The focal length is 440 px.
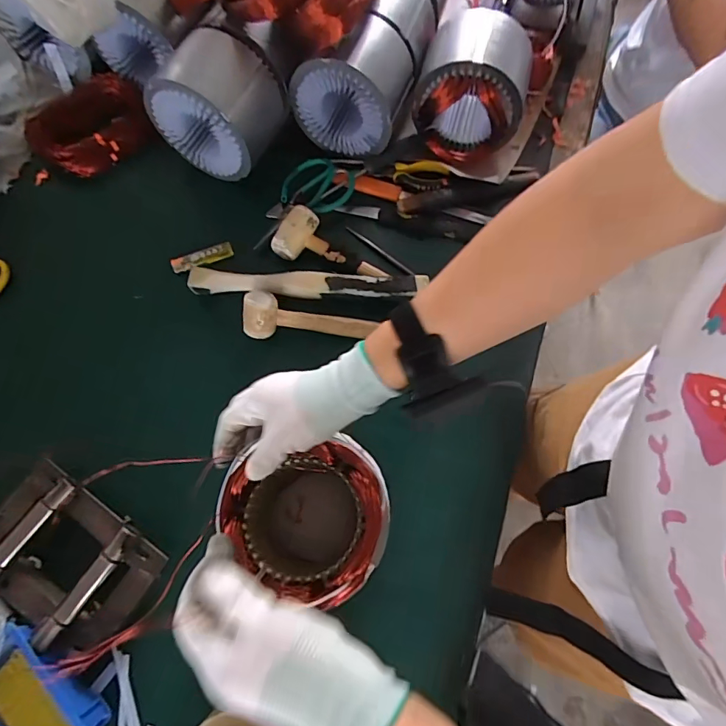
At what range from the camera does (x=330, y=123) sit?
2.226 feet

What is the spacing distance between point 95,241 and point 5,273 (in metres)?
0.13

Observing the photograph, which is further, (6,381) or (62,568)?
(6,381)

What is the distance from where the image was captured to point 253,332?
1.917 feet

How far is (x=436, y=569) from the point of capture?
53.8cm

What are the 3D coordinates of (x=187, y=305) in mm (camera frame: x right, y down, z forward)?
(-252, -82, 632)

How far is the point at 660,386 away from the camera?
0.26 m

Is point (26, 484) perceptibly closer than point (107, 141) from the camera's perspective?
Yes

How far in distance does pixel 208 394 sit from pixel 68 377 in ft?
0.60

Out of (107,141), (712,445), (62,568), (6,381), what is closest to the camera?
(712,445)

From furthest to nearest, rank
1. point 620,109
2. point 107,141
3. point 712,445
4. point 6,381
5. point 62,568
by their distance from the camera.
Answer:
point 620,109, point 107,141, point 6,381, point 62,568, point 712,445

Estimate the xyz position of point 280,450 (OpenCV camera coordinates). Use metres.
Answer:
(-0.066, 0.070, 0.353)

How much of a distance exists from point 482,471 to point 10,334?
676 millimetres

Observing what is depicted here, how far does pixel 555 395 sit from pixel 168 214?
0.63 meters

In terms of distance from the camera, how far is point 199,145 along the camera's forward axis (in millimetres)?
648

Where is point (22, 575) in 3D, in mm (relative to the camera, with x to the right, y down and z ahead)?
(-389, 242, 503)

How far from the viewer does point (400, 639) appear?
48.8 cm

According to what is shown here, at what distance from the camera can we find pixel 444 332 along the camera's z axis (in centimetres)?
32.2

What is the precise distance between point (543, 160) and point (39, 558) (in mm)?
922

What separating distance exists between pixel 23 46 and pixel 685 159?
0.95m

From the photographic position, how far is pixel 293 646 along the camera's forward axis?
0.847ft

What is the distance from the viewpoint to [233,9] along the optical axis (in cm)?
58.7

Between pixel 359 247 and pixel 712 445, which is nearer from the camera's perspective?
pixel 712 445
